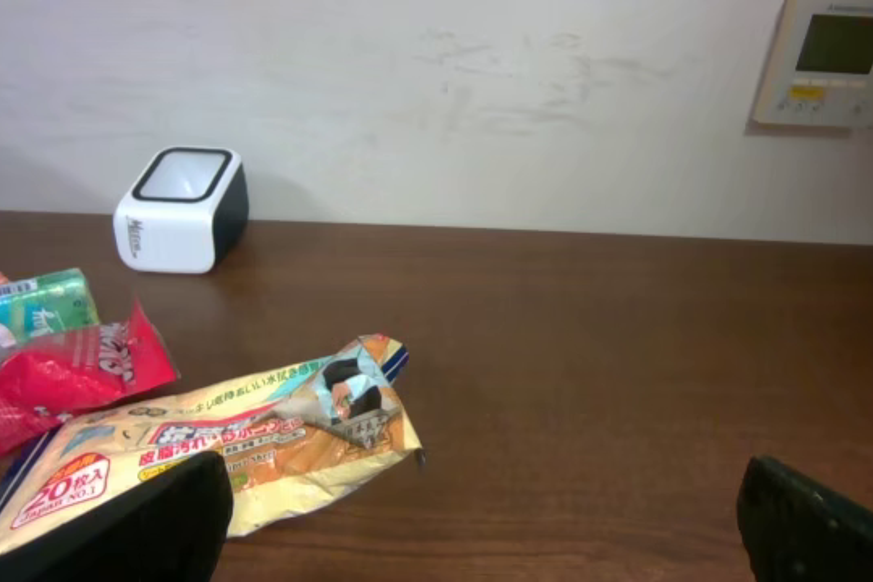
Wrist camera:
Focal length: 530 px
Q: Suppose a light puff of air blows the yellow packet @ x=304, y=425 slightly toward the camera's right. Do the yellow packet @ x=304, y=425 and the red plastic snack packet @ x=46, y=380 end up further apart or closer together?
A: further apart
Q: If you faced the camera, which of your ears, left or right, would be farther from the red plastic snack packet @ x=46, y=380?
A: left
